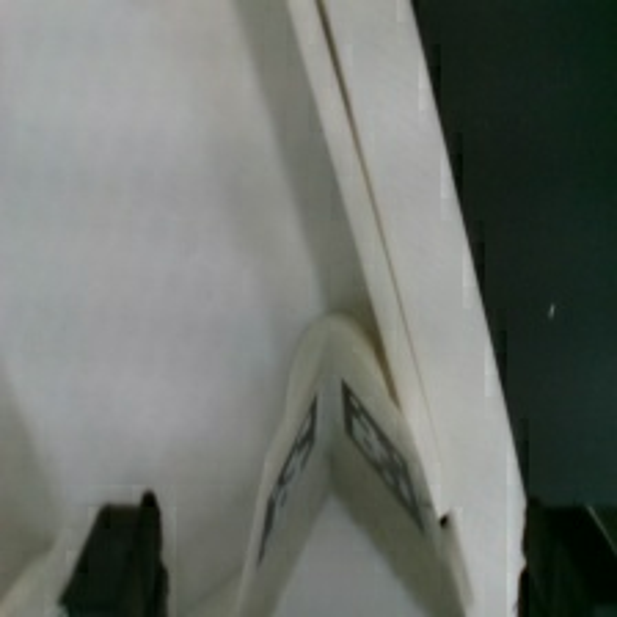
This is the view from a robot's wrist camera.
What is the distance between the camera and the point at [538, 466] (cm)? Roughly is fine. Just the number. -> 16
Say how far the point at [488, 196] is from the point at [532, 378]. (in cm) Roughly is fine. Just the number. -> 4
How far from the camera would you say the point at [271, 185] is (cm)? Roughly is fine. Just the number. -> 14
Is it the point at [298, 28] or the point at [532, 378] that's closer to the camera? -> point at [298, 28]
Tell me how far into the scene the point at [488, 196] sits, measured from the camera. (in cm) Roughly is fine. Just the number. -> 15
